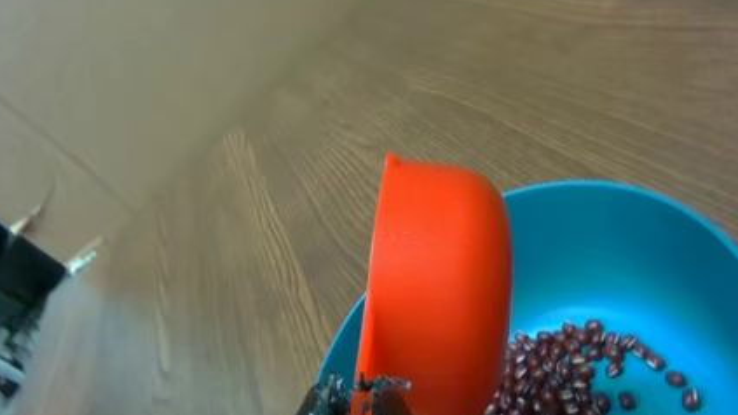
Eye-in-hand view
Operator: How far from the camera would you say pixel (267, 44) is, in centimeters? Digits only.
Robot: 89.3
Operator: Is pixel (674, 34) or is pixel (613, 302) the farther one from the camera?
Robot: pixel (674, 34)
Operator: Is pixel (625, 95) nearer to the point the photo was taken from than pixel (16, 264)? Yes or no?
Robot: yes
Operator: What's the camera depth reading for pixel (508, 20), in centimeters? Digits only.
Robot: 58.3
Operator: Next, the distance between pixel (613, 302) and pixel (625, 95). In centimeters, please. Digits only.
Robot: 21.4
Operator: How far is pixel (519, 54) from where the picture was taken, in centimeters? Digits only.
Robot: 52.5
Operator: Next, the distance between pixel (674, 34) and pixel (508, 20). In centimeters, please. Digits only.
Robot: 20.1
